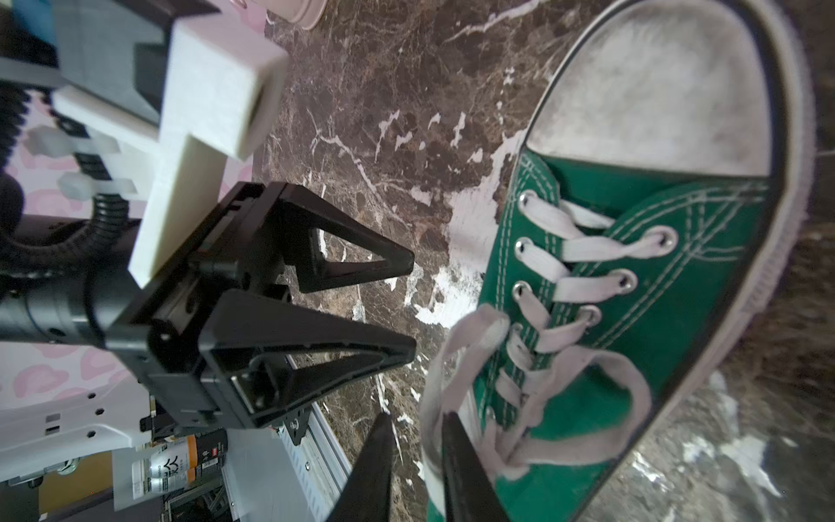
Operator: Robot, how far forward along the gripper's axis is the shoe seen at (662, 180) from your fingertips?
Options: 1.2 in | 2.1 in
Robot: 1.2 in
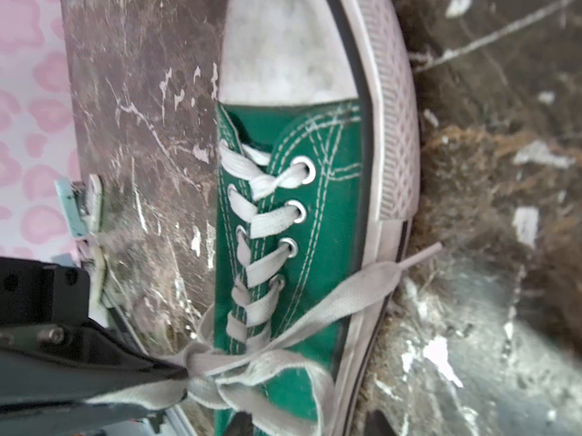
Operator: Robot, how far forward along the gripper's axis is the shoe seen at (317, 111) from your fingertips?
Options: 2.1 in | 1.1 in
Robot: 2.1 in
